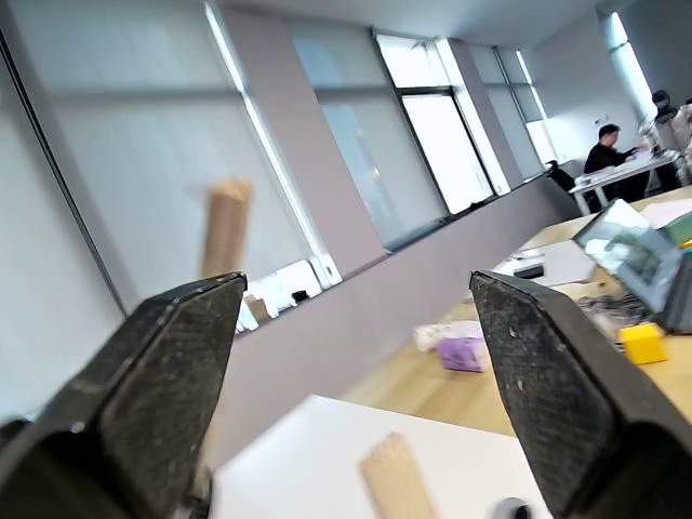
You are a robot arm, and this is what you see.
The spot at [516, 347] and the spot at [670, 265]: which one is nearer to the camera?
the spot at [516, 347]

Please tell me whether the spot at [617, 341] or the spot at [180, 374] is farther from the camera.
the spot at [617, 341]

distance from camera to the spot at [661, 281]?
around 69.3 centimeters

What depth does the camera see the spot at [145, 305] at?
around 6.8 centimeters

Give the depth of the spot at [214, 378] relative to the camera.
around 8.0 centimeters

